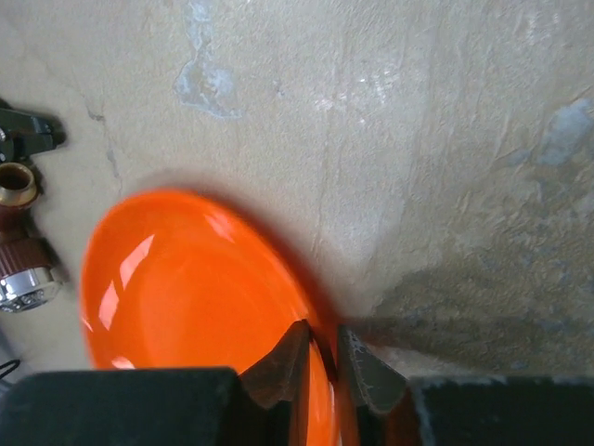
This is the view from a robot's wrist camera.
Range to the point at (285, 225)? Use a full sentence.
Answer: Seen from the camera, the point at (285, 225) lies at a depth of 149 mm.
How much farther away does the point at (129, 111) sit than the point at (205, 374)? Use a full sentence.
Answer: The additional distance from the camera to the point at (129, 111), beyond the point at (205, 374), is 141 mm.
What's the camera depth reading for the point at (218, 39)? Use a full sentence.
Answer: The photo places the point at (218, 39) at a depth of 133 mm.
